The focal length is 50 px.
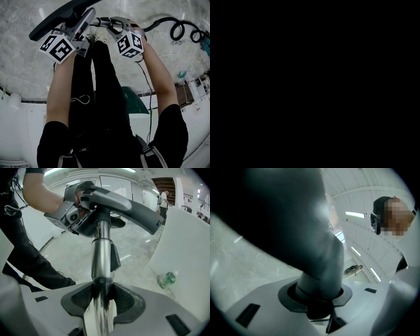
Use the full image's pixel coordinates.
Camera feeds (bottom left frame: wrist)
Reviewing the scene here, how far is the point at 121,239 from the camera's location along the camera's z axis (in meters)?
1.02

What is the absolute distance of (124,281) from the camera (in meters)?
0.45

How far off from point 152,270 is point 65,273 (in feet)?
3.32

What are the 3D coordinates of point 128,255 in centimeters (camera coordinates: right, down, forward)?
(29.7, 4.5, 67.9)

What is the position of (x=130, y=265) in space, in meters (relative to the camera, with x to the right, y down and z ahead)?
(0.277, 0.149, 0.561)

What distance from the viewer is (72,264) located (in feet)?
2.21

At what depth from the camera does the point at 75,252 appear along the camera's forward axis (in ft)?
2.88

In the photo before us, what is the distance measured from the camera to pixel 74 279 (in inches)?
20.13

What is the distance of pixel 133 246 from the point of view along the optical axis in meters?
0.81

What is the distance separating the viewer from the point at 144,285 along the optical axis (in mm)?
378

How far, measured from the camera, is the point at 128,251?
744mm

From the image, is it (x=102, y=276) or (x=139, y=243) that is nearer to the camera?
(x=102, y=276)

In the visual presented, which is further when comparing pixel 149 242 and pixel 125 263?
pixel 149 242

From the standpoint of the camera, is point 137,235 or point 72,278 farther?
point 137,235

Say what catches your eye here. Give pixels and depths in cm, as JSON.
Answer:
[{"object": "shiny metal tube", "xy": [102, 249], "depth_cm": 8.9}]

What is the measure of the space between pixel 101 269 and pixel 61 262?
0.98 meters

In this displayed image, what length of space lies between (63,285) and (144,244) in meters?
1.14

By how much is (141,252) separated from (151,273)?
0.34 metres
